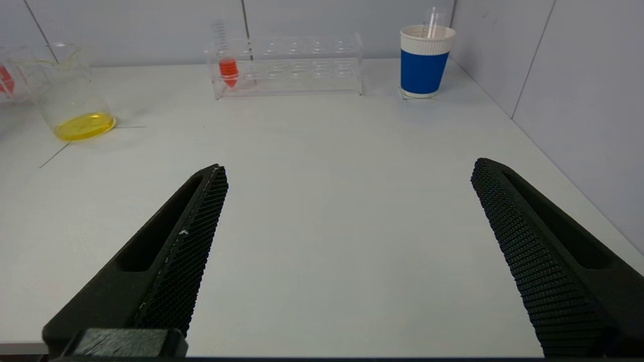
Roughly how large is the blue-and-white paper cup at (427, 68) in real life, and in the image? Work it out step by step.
Actual size ≈ 8.6 cm
Edges: (427, 38), (427, 97)
Size in the image = 97 - 38 = 59 px
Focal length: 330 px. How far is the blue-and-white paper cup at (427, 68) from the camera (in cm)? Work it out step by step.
Distance = focal length * actual size / size in the image = 330 * 8.6 / 59 = 48.1 cm
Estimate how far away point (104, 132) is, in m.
0.445
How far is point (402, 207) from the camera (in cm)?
31.2
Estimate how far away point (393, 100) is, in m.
0.498
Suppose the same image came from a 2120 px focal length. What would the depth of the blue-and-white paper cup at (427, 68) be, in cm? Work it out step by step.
Distance = focal length * actual size / size in the image = 2120 * 8.6 / 59 = 309.0 cm
